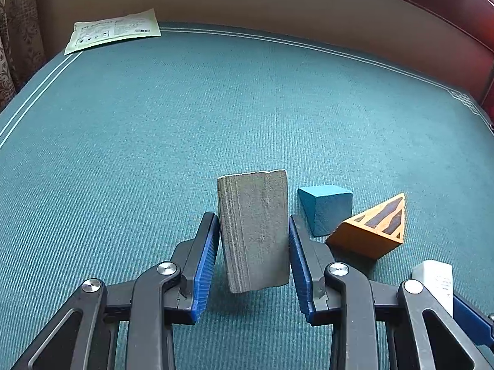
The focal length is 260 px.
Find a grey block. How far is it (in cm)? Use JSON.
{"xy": [253, 199], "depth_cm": 10.3}
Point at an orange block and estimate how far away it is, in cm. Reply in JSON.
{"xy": [373, 232], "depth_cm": 12.8}
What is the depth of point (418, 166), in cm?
21.6
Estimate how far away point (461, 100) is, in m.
0.368
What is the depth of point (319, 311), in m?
0.063
